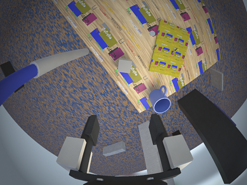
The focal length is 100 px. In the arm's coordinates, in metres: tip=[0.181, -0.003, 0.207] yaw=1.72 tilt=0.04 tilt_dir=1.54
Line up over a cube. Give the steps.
Cube: at (124, 65)
Spot straight below the gripper: (120, 69)
Offset right in the image: about 0.013 m
Offset up in the image: about 0.014 m
Image right, in the arm's axes = (cos(yaw), sin(yaw)) = (cos(1.72), sin(1.72)) = (-0.149, 0.989)
Image up, in the arm's axes = (-sin(yaw), cos(yaw)) = (-0.989, -0.149)
Move = offset right * image right + offset up * image up = 0.013 * (-0.149, 0.989) + 0.014 * (-0.989, -0.149) = (-0.016, 0.011) m
New position = tip + move = (0.181, -0.003) + (-0.016, 0.011) = (0.165, 0.008) m
Distance to move = sqrt((-0.016)^2 + 0.011^2) = 0.019 m
Lined up to begin with (within 0.02 m)? 0.019 < 0.02, so yes
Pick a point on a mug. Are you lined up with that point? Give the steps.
Mug: at (161, 102)
Spot straight below the gripper: (120, 69)
Offset right in the image: about 0.193 m
Offset up in the image: about -0.169 m
Image right, in the arm's axes = (cos(yaw), sin(yaw)) = (cos(1.72), sin(1.72)) = (-0.149, 0.989)
Image up, in the arm's axes = (-sin(yaw), cos(yaw)) = (-0.989, -0.149)
Move = offset right * image right + offset up * image up = 0.193 * (-0.149, 0.989) + (-0.169) * (-0.989, -0.149) = (0.138, 0.216) m
New position = tip + move = (0.181, -0.003) + (0.138, 0.216) = (0.319, 0.213) m
Distance to move = sqrt(0.138^2 + 0.216^2) = 0.256 m
Lined up (within 0.02 m)? 0.256 >= 0.02, so no
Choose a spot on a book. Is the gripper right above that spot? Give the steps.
Book: at (167, 46)
Spot straight below the gripper: (120, 69)
Offset right in the image: about 0.187 m
Offset up in the image: about 0.091 m
Image right, in the arm's axes = (cos(yaw), sin(yaw)) = (cos(1.72), sin(1.72)) = (-0.149, 0.989)
Image up, in the arm's axes = (-sin(yaw), cos(yaw)) = (-0.989, -0.149)
Move = offset right * image right + offset up * image up = 0.187 * (-0.149, 0.989) + 0.091 * (-0.989, -0.149) = (-0.118, 0.171) m
New position = tip + move = (0.181, -0.003) + (-0.118, 0.171) = (0.063, 0.168) m
Distance to move = sqrt((-0.118)^2 + 0.171^2) = 0.208 m
Lined up (within 0.02 m)? 0.208 >= 0.02, so no
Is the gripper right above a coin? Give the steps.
Coin: at (152, 33)
Spot straight below the gripper: (120, 69)
Offset right in the image: about 0.126 m
Offset up in the image: about 0.138 m
Image right, in the arm's axes = (cos(yaw), sin(yaw)) = (cos(1.72), sin(1.72)) = (-0.149, 0.989)
Image up, in the arm's axes = (-sin(yaw), cos(yaw)) = (-0.989, -0.149)
Move = offset right * image right + offset up * image up = 0.126 * (-0.149, 0.989) + 0.138 * (-0.989, -0.149) = (-0.155, 0.104) m
New position = tip + move = (0.181, -0.003) + (-0.155, 0.104) = (0.026, 0.101) m
Distance to move = sqrt((-0.155)^2 + 0.104^2) = 0.187 m
Lined up (within 0.02 m)? 0.187 >= 0.02, so no
